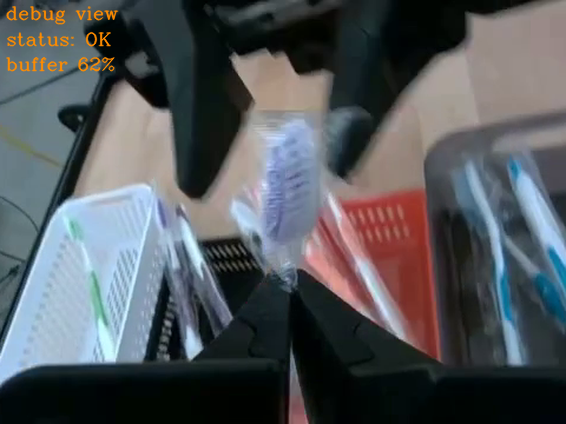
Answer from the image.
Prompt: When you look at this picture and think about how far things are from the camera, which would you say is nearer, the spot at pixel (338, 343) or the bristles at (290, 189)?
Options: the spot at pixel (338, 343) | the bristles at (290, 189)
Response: the spot at pixel (338, 343)

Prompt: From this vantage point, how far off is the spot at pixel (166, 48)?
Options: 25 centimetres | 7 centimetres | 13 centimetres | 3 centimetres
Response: 13 centimetres

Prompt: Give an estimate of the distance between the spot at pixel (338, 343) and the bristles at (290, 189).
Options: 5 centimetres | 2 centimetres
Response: 5 centimetres

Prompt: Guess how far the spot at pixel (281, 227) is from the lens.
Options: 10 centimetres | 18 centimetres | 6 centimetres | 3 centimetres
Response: 10 centimetres

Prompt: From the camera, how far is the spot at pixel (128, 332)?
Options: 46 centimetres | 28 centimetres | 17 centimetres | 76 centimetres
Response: 28 centimetres

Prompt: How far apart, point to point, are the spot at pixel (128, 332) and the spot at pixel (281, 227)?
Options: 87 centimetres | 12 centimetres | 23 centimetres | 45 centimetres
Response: 23 centimetres

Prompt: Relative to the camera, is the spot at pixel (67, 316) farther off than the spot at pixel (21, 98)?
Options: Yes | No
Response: No

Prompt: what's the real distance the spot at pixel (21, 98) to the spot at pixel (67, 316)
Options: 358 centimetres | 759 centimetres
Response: 358 centimetres

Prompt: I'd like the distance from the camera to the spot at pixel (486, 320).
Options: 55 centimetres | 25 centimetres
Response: 25 centimetres

